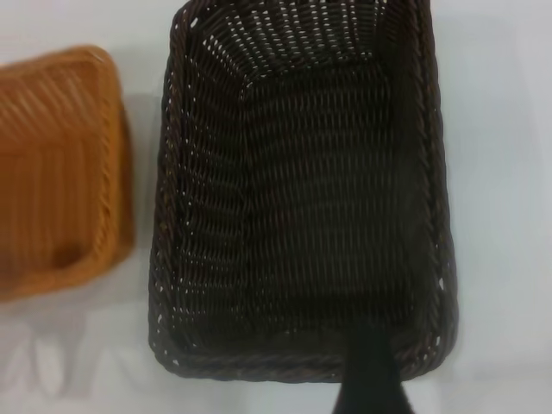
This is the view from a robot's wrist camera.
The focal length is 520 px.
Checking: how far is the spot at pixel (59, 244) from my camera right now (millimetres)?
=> That's 477 mm.
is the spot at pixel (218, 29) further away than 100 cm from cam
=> No
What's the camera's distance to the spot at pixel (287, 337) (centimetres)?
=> Close to 38.4 cm.
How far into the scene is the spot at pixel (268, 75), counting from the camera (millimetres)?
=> Roughly 465 mm.
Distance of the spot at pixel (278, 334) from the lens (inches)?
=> It's about 15.5 in away.
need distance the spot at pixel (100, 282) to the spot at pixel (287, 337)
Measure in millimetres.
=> 178 mm or so.
